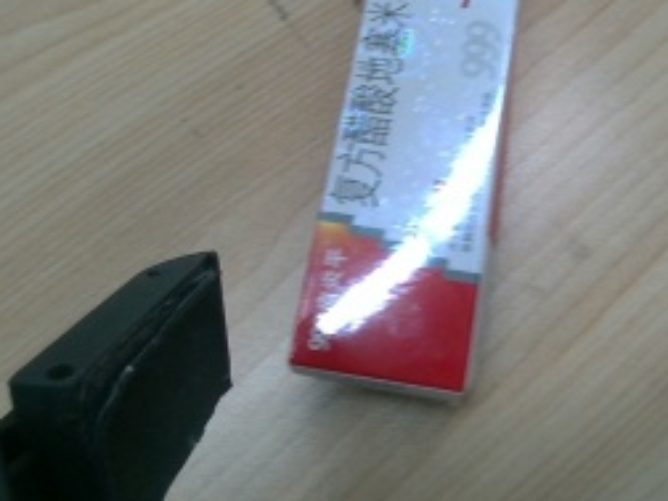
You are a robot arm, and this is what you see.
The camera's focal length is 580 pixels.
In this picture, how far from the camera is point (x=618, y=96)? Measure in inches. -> ~6.1 in
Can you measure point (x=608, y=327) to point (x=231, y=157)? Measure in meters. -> ~0.113 m
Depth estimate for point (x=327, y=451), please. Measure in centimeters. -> ~14.2 cm
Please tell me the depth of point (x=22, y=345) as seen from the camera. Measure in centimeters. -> ~16.4 cm
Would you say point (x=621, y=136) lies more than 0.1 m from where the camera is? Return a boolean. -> true
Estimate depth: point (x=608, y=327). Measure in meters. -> ~0.139 m
